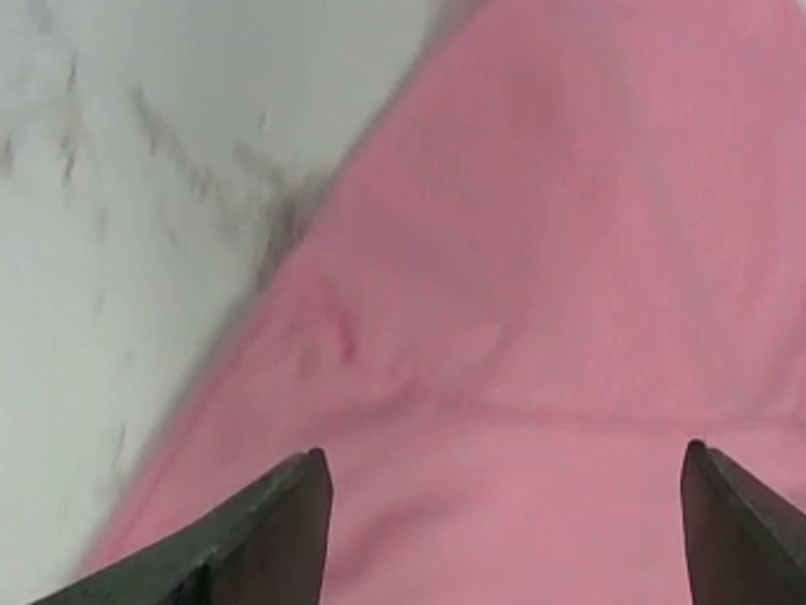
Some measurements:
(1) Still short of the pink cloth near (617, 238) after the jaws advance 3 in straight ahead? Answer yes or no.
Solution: yes
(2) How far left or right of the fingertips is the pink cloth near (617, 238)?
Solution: 3.5 cm right
